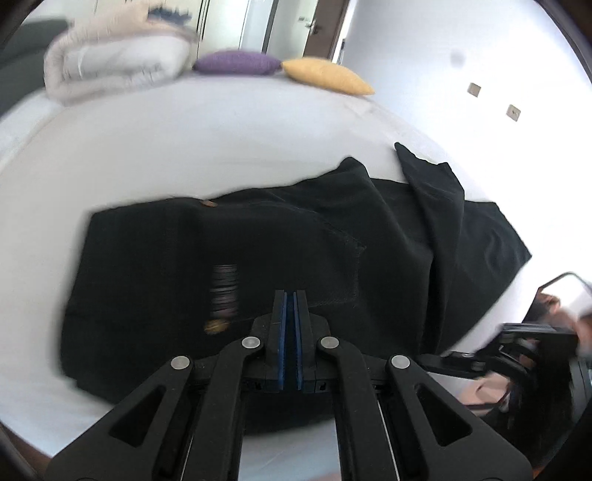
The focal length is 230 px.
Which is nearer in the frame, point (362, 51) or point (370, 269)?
point (370, 269)

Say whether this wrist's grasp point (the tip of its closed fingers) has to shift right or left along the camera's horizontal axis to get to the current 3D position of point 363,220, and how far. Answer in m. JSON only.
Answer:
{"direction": "right", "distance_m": 0.088}

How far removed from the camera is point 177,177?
301 millimetres

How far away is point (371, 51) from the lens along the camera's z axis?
5.562 feet

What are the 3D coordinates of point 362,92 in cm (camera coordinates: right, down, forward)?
(35.2, -68.4, 87.2)

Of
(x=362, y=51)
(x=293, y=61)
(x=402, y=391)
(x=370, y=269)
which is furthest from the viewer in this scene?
(x=362, y=51)

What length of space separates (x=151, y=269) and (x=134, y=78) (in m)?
0.893

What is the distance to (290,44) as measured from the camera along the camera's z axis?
6.991 feet

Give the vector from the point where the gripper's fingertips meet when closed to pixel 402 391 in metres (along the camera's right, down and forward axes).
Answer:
(0.033, 0.009, -0.082)

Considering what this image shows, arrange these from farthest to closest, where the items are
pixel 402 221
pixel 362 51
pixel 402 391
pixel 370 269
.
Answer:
pixel 362 51 → pixel 402 221 → pixel 370 269 → pixel 402 391

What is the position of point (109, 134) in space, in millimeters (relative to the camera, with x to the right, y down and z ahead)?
(-408, -237, 364)

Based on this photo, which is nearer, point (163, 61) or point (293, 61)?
point (163, 61)

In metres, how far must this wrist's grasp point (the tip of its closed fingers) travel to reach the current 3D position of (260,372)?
0.067

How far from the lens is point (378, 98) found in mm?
1779

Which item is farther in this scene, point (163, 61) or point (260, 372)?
point (163, 61)

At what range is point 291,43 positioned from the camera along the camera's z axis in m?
2.114

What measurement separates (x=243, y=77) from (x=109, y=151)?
778mm

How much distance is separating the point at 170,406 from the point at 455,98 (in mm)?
1818

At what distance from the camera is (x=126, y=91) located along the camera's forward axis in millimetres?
594

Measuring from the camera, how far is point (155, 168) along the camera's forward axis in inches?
12.13

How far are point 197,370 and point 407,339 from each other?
0.649 ft

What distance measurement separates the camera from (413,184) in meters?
0.373

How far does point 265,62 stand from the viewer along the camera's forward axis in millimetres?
823

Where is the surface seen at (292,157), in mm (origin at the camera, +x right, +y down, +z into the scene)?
(9, -148, 401)

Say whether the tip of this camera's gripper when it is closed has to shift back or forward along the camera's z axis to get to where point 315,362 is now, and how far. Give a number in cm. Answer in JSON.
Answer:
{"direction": "back", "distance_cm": 6.2}

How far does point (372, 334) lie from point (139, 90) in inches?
40.69

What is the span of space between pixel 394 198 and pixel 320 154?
6.83 inches
